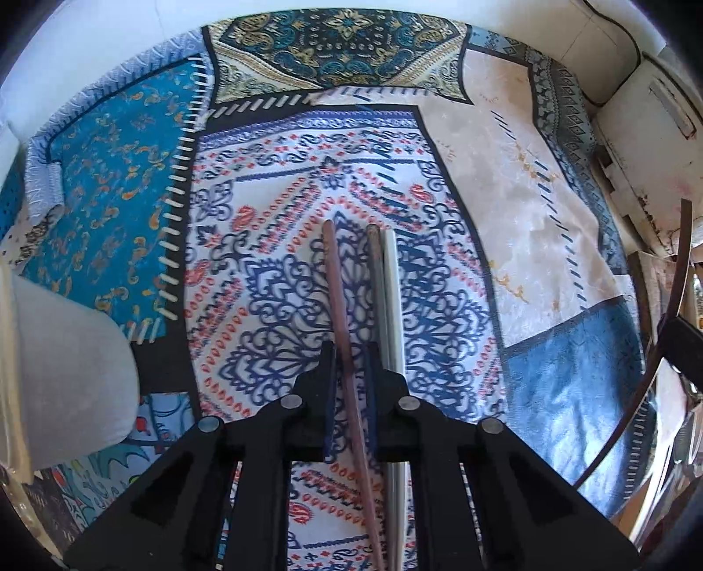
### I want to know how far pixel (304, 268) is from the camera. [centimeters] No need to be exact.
approx. 14 cm

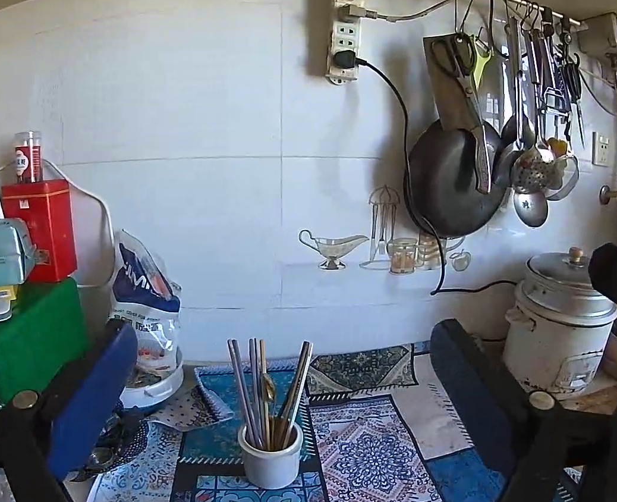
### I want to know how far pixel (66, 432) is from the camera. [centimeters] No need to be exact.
approx. 7 cm

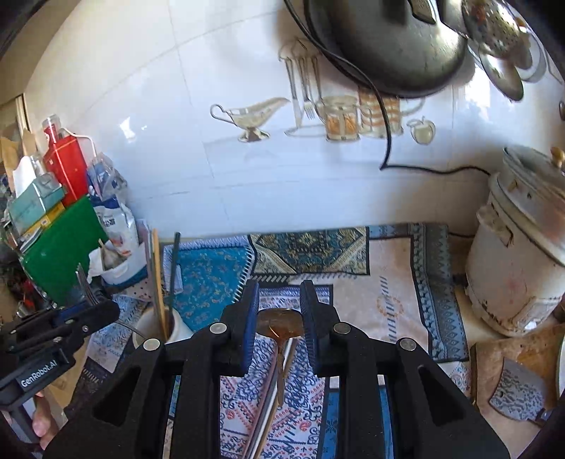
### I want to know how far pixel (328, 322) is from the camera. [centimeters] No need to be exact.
approx. 8 cm

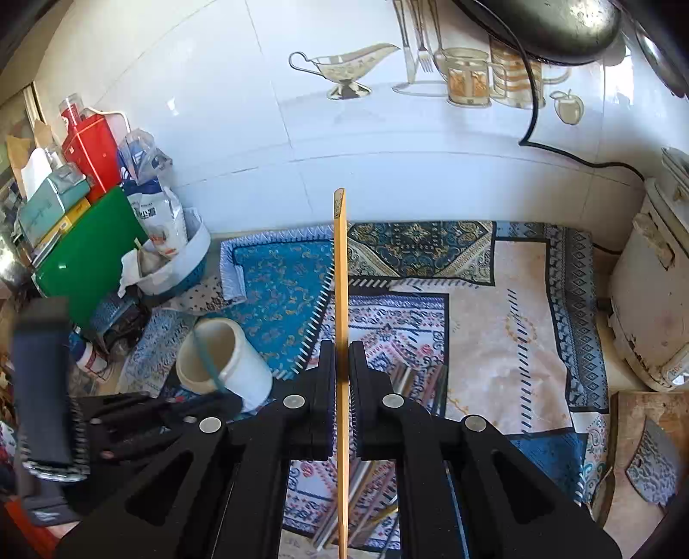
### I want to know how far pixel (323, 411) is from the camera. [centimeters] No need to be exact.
approx. 7 cm

